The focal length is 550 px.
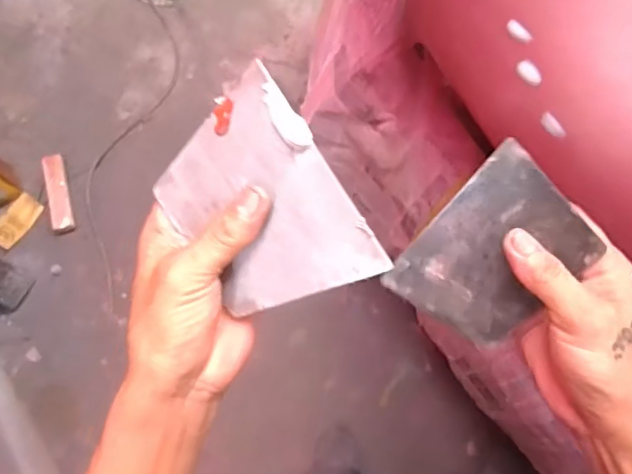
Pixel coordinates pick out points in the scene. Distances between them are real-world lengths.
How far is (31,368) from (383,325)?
877mm

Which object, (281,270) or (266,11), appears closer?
(281,270)

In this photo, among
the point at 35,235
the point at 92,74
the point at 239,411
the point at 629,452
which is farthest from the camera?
the point at 92,74

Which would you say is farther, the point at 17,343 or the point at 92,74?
the point at 92,74

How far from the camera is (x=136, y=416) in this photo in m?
0.31

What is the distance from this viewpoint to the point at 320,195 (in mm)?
306

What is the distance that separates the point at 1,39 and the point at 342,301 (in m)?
1.24

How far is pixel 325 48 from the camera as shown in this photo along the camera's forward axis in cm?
94.2

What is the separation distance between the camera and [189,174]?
1.066ft

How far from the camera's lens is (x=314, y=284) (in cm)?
31.8

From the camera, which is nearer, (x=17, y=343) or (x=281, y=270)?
(x=281, y=270)

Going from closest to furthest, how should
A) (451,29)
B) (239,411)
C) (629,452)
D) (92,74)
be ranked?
(629,452) → (451,29) → (239,411) → (92,74)

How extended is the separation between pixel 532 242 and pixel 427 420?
1149mm

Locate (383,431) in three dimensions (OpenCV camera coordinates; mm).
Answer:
(168, 483, 1370)

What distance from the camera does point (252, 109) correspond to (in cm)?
30.9

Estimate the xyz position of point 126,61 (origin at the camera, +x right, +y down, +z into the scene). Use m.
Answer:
(-0.563, -0.523, 1.654)

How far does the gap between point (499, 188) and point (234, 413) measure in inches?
43.54

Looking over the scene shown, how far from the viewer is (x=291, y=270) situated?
32.0 cm

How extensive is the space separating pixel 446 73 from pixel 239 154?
0.38m

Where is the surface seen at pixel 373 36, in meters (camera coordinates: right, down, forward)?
(0.083, -0.293, 0.799)

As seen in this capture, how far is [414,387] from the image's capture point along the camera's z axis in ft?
4.51

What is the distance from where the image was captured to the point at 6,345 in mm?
1386

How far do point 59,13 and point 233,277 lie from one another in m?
1.68
